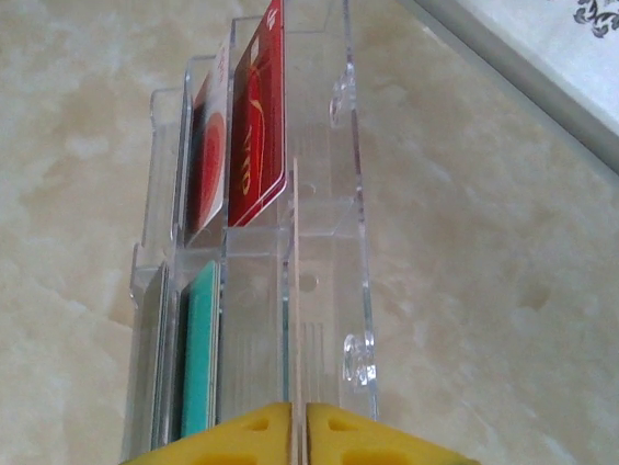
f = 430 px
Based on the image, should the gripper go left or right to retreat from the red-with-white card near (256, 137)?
Right.
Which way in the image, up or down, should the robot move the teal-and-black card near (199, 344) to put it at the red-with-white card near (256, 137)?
Up.
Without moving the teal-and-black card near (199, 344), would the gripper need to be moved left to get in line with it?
Yes.
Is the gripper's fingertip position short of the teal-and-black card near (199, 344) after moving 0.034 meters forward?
Yes.
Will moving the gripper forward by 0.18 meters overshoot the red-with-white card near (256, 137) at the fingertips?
Yes.
